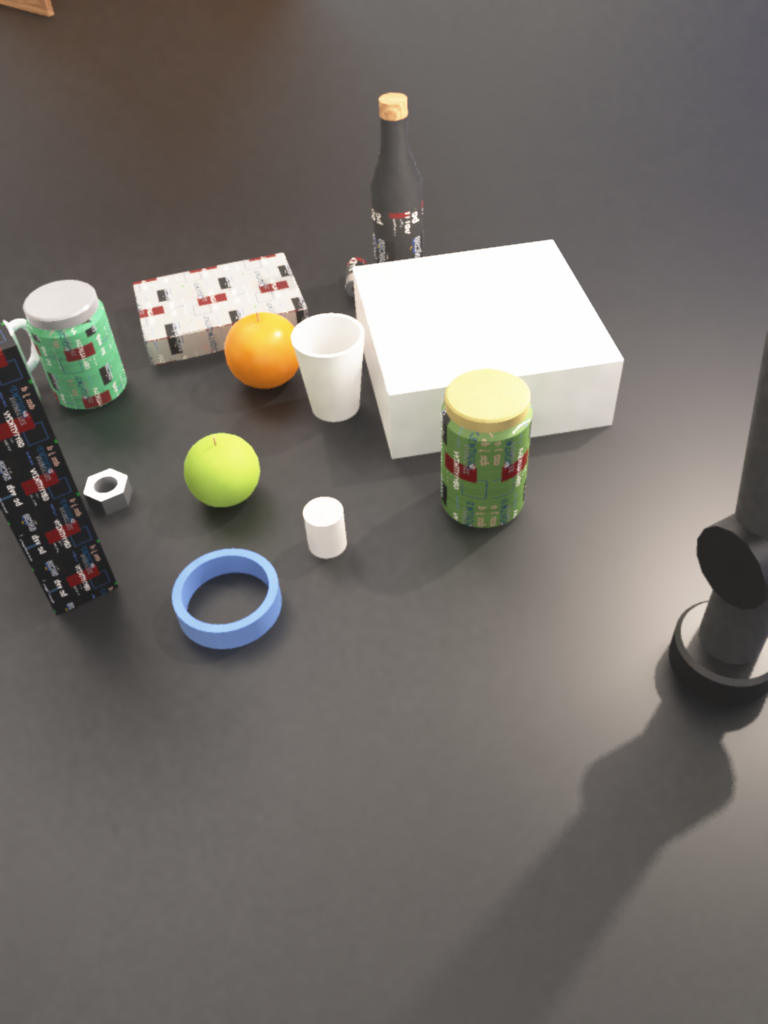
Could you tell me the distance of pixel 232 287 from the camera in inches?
42.54

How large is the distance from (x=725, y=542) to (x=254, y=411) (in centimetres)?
53.7

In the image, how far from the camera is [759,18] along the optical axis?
168.5 cm

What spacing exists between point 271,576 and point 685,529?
1.252 ft

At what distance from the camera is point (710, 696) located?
0.697 m

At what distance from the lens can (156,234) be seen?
124.2cm

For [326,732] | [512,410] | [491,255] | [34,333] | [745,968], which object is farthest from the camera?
[491,255]

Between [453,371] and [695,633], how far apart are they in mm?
334

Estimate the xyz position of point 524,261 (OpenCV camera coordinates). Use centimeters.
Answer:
(15.6, -27.8, 99.6)

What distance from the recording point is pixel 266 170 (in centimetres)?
135.7

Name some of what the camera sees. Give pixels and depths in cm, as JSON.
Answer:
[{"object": "nut", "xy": [105, 485], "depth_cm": 89.2}]

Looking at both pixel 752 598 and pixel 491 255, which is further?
pixel 491 255

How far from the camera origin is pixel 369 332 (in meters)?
0.934

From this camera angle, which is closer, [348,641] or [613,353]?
[348,641]

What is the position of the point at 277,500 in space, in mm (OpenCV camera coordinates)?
(-104, -11, 879)

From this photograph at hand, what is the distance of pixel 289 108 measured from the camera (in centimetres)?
150.7

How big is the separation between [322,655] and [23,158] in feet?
3.575

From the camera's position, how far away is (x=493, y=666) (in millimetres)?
737
